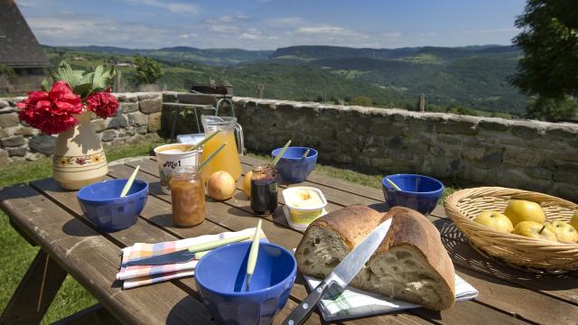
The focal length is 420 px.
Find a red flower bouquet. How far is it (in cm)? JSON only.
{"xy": [69, 99], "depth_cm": 92.3}
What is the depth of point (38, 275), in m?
1.026
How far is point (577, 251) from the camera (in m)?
0.603
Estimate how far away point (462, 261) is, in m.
0.716
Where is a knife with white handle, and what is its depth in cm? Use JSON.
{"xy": [186, 253], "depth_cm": 70.4}
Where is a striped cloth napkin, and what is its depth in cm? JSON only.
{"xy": [372, 301], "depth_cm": 59.0}
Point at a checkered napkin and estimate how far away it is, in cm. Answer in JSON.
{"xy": [163, 271], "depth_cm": 65.4}
